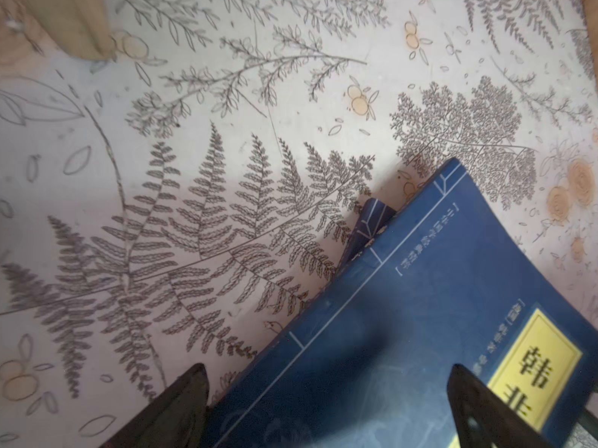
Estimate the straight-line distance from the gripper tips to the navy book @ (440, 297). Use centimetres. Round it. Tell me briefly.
The Euclidean distance from the gripper fingertips to the navy book @ (440, 297) is 7 cm.

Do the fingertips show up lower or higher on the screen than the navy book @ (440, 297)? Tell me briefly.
The fingertips are lower in the image.

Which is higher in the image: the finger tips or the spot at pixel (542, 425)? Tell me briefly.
In the image, the finger tips appear higher than the spot at pixel (542, 425).

